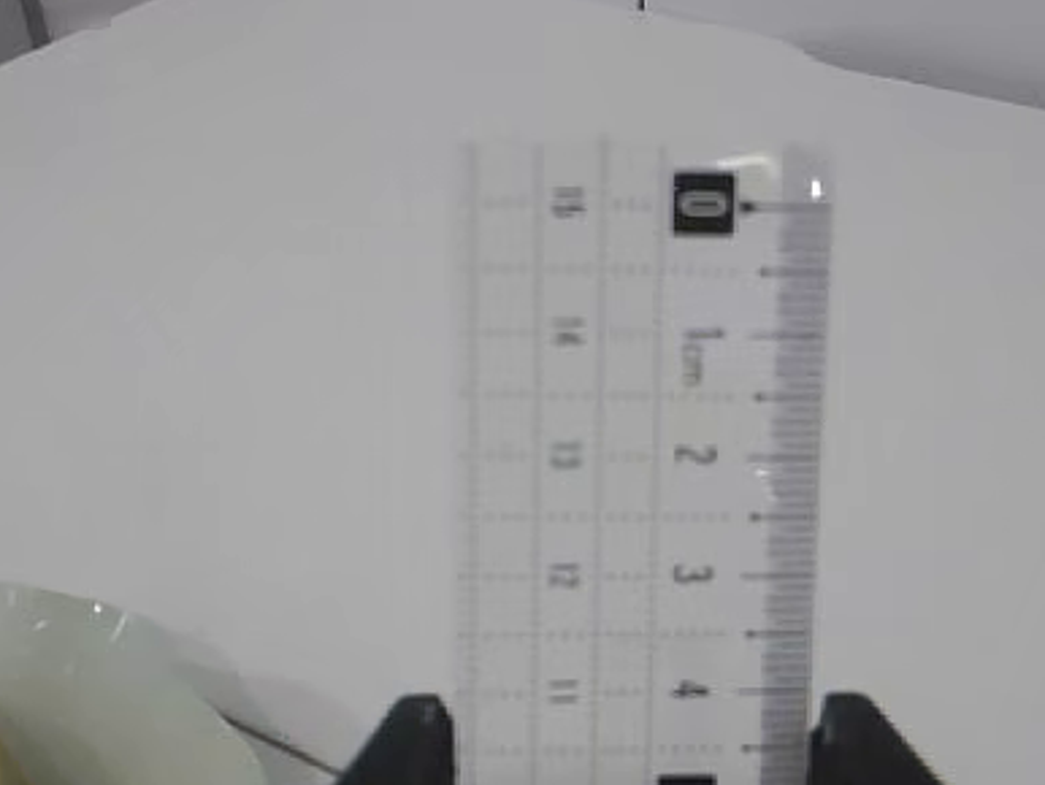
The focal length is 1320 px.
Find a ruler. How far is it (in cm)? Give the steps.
Position in the image: (645, 288)
Edge pixels: (460, 639), (806, 653)
Apparent span = √((806 - 460)² + (653 - 639)²) = 346 px
True span ≈ 3.1 cm
Depth = focal length · true span / apparent span = 1320 · 3.1 / 346 = 11.8 cm
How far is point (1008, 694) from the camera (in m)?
0.425
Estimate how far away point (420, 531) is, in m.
0.486
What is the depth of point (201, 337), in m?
0.585
